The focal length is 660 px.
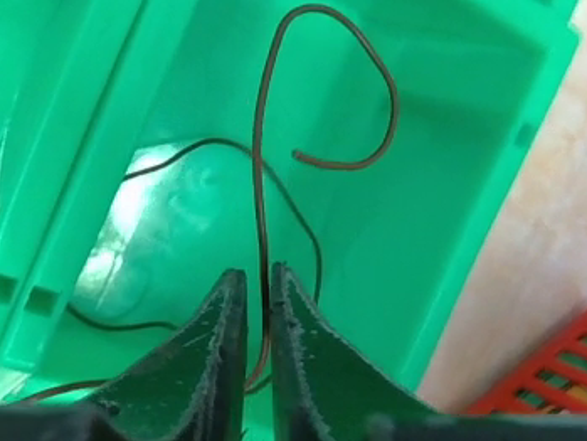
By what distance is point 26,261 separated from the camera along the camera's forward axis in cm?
14.8

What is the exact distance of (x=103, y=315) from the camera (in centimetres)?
24.0

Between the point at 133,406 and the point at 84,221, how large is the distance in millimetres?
84

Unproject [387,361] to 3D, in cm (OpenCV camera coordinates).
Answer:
(2.9, 4.4, 21.0)

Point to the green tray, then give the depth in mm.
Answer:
(461,169), 208 mm

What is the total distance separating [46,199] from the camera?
0.146 meters

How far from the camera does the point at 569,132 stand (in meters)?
0.318

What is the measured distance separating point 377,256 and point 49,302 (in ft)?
0.377

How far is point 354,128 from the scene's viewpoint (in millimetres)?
256

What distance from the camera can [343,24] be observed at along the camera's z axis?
24.7cm

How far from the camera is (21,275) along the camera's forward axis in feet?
0.488

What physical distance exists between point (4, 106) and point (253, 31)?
8.9 cm

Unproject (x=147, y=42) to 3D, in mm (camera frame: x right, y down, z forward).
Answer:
(-33, -40, 146)

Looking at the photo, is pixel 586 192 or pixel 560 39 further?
pixel 586 192

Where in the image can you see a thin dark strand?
[172, 157]

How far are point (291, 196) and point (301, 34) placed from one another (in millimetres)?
62

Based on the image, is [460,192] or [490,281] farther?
[490,281]

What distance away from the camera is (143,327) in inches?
9.76

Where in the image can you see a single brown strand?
(259,118)

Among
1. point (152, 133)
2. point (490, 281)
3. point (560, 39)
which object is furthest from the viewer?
point (490, 281)
